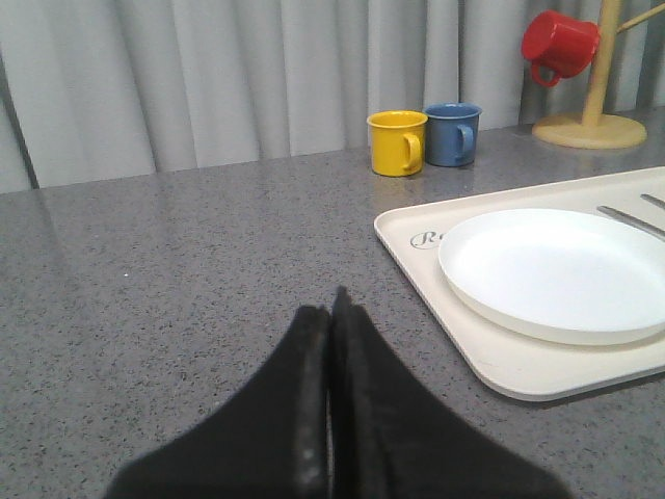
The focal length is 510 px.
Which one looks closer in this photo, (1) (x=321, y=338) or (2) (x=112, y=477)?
(1) (x=321, y=338)

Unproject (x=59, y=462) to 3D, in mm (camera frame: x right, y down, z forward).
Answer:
(-155, 133, 291)

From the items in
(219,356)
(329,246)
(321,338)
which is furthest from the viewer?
(329,246)

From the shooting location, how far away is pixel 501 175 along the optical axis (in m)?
0.65

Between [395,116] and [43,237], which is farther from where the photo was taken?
[395,116]

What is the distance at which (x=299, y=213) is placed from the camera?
1.895ft

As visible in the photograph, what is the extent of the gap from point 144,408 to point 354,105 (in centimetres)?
55.4

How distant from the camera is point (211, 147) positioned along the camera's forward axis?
728mm

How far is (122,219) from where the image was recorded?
59.2cm

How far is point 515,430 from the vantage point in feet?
0.95

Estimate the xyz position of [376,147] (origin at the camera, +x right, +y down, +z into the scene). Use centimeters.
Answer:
(5.6, -10.3, 66.4)

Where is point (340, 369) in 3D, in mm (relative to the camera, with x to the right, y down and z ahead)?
(1, 27, 97)

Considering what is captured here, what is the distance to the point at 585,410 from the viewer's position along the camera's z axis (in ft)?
0.99

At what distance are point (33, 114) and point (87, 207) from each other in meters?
0.15

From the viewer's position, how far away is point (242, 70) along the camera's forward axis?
69.7 centimetres

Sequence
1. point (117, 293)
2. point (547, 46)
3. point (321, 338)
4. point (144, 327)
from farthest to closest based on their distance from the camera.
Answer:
point (547, 46), point (117, 293), point (144, 327), point (321, 338)

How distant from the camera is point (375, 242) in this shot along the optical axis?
1.655 ft

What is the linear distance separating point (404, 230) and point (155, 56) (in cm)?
41.2

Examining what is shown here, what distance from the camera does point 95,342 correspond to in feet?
1.27

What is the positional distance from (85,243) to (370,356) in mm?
524

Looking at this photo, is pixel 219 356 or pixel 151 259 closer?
pixel 219 356

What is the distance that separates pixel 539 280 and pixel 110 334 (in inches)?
13.53

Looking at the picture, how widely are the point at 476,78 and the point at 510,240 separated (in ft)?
1.28
